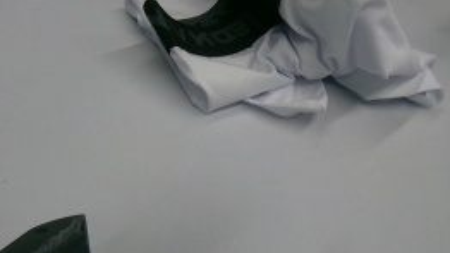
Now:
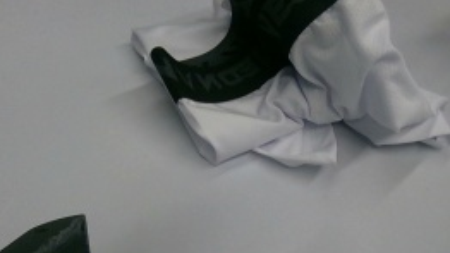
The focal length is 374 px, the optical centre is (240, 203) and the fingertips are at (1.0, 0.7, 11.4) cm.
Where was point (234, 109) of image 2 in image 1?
[227, 62]
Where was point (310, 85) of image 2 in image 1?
[300, 38]
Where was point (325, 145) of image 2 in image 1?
[316, 96]
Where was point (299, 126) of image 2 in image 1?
[291, 81]
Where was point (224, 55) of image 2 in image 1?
[216, 18]
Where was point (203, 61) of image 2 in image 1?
[196, 21]
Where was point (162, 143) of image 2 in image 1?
[155, 94]
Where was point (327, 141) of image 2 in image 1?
[318, 94]
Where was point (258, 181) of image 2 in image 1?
[251, 131]
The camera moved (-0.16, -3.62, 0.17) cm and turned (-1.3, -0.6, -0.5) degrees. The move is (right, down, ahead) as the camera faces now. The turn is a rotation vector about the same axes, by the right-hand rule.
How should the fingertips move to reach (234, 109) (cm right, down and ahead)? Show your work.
In image 1: (227, 62)
Lens distortion: small
Without the rotation = (227, 62) rotated by (1.3, 0.6, 0.5) degrees = (232, 52)
Parallax in y = 52 - 109 = -57 px
Pixels from centre = 52 - 203 = -151 px
Depth = (focal length · move down - pixels from centre · move ahead) / parallax = (374 · (-3.62) - (-151) · 0.17) / (-57) = (-1353.88 - (-25.67)) / (-57) = -1328.21 / (-57) = 23.3 cm
Right of the camera = (x - centre x) · depth / focal length = (234 - 240) · 23.3 / 374 = -0.4 cm
Down from the camera = (y - centre y) · depth / focal length = (109 - 203) · 23.3 / 374 = -5.9 cm
Offset = (right, down, depth) - fingertips = (-0.4, -5.9, 23.3) - (1.0, 0.7, 11.4) = (-1.4, -6.6, 11.9) cm
If I closed now, would that point be between the fingertips? no
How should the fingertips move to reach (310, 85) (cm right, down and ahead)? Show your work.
In image 1: (300, 38)
Lens distortion: small
Without the rotation = (300, 38) rotated by (1.3, 0.6, 0.5) degrees = (306, 28)
Parallax in y = 28 - 85 = -57 px
Pixels from centre = 28 - 203 = -175 px
Depth = (focal length · move down - pixels from centre · move ahead) / parallax = (374 · (-3.62) - (-175) · 0.17) / (-57) = (-1353.88 - (-29.75)) / (-57) = -1324.13 / (-57) = 23.2 cm
Right of the camera = (x - centre x) · depth / focal length = (310 - 240) · 23.2 / 374 = 4.3 cm
Down from the camera = (y - centre y) · depth / focal length = (85 - 203) · 23.2 / 374 = -7.3 cm
Offset = (right, down, depth) - fingertips = (4.3, -7.3, 23.2) - (1.0, 0.7, 11.4) = (3.3, -8.0, 11.8) cm
If I closed now, would that point be between the fingertips? no
